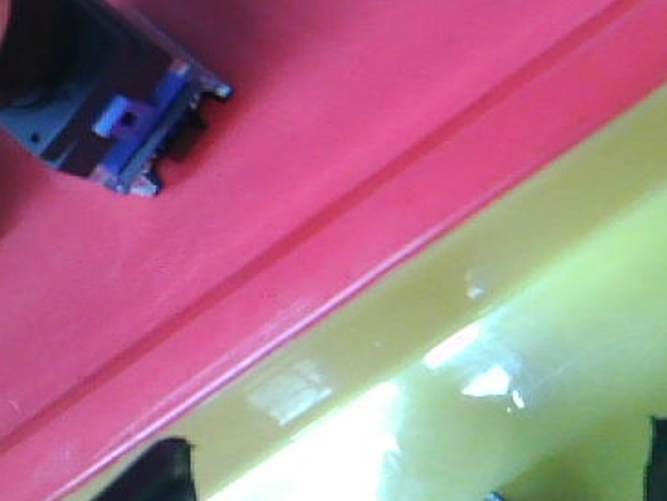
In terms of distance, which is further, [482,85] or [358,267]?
[482,85]

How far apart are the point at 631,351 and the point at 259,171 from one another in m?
0.087

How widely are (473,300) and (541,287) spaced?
0.014 meters

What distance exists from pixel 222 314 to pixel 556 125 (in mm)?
69

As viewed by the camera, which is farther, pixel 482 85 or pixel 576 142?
pixel 482 85

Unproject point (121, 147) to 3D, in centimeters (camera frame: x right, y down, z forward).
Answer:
(-4.1, -2.0, 18.2)

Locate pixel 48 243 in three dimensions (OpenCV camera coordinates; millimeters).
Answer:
(-65, -2, 214)

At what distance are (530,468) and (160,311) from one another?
8.7 centimetres

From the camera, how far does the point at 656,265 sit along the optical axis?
17.2cm

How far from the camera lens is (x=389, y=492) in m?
0.185

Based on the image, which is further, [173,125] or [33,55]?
[173,125]

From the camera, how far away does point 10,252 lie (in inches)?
8.52

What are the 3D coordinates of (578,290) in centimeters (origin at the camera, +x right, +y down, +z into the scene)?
(4.9, 0.8, 17.6)

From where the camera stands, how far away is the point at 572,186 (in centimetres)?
16.3

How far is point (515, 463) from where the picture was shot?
17.8cm

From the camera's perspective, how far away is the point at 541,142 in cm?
15.3

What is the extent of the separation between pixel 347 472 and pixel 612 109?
3.59 inches

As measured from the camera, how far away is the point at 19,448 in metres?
0.177

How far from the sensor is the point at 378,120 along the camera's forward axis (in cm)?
19.2

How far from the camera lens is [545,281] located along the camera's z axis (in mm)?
178
